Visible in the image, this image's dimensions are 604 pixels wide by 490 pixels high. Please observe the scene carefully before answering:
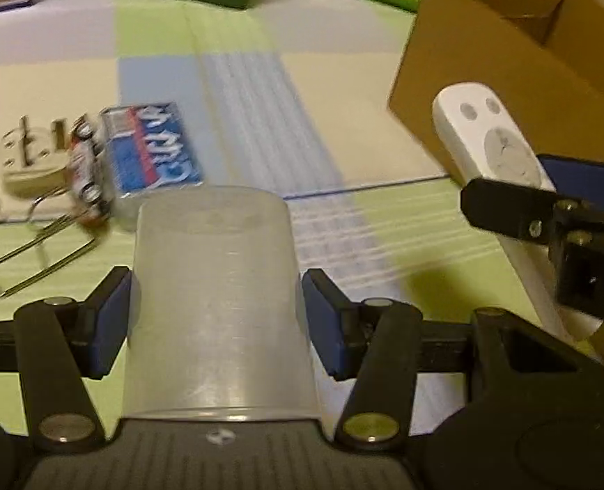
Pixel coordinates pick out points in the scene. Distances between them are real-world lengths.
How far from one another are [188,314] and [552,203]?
114 millimetres

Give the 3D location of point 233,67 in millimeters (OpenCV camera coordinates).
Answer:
(-57, -151, 422)

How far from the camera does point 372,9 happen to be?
56.4 cm

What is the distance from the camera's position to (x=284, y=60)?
0.445m

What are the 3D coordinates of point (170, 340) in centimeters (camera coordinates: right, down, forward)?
(-3.1, 2.4, 12.0)

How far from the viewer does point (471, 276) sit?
32.7cm

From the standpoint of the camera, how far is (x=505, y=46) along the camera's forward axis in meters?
0.301

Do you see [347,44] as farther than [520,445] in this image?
Yes

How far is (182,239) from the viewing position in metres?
0.141

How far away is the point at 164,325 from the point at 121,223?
0.182 m

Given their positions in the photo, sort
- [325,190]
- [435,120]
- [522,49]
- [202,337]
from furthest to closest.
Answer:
[325,190] → [522,49] → [435,120] → [202,337]

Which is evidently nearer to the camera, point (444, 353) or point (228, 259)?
point (444, 353)

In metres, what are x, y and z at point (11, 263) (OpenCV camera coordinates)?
(-0.158, 0.015, 0.255)

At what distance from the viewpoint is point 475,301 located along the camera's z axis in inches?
12.41

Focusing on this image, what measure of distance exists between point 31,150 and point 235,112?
0.159 m

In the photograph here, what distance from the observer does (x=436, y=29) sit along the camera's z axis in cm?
35.0

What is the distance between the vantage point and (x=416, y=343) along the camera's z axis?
0.091 meters

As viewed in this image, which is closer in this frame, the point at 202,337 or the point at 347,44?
the point at 202,337

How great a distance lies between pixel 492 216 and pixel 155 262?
112 mm

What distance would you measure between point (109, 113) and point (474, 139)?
22.5 centimetres

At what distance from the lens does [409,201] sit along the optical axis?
1.189 feet

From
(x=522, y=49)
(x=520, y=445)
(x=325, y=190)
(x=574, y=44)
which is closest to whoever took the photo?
(x=520, y=445)

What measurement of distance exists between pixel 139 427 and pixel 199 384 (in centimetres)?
4.9
